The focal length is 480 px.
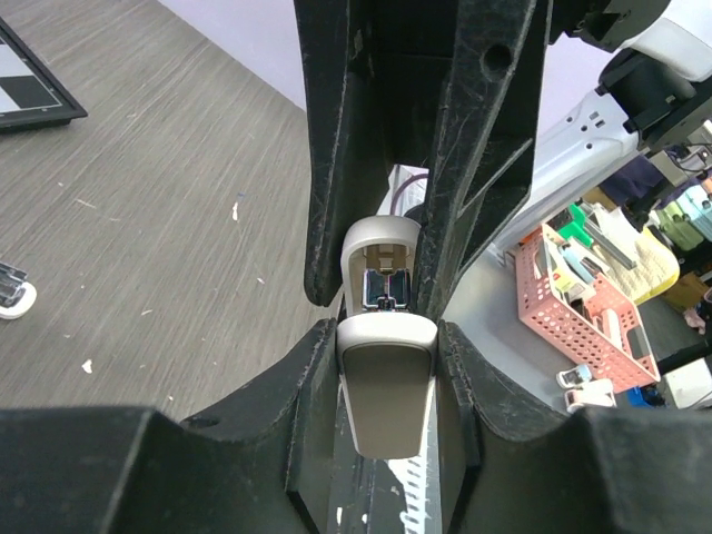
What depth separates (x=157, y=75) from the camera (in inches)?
23.27

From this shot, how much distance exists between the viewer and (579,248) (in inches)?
34.64

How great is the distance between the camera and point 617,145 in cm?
44.5

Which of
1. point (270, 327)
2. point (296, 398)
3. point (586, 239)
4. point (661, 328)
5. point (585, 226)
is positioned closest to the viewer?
point (296, 398)

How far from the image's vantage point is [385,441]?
6.17 inches

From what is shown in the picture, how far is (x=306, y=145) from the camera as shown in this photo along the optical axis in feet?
2.31

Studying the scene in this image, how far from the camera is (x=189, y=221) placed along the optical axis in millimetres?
495

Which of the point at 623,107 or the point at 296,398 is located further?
the point at 623,107

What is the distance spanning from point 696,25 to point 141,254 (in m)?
0.48

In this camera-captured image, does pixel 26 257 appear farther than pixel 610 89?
No

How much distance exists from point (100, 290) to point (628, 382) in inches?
33.65

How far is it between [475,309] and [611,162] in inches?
12.81

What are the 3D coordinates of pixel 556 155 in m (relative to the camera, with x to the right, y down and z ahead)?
(0.204, -0.113, 0.472)

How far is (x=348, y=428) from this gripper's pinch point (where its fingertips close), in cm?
34.8

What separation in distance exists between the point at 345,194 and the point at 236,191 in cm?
43.2

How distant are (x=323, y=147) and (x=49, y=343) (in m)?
0.31

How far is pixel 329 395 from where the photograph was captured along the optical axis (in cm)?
11.4

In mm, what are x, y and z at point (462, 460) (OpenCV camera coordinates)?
(17, 31, 75)

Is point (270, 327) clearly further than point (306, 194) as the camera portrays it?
No

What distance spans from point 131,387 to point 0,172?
0.676 feet

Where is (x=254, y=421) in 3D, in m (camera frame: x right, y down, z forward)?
(-0.015, 0.023, 0.073)

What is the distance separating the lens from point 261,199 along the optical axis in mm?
580

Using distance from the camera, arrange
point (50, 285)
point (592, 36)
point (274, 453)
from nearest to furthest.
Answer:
point (274, 453)
point (592, 36)
point (50, 285)

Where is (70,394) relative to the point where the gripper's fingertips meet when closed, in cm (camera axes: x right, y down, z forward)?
(-20.6, 7.0, 19.7)

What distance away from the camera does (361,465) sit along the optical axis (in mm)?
452

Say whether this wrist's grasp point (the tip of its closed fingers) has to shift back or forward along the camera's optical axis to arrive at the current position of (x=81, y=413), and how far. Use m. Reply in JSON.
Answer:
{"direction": "back", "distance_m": 0.114}

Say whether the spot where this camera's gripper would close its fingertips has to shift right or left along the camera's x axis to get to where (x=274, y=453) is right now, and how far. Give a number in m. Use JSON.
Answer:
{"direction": "left", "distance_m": 0.019}
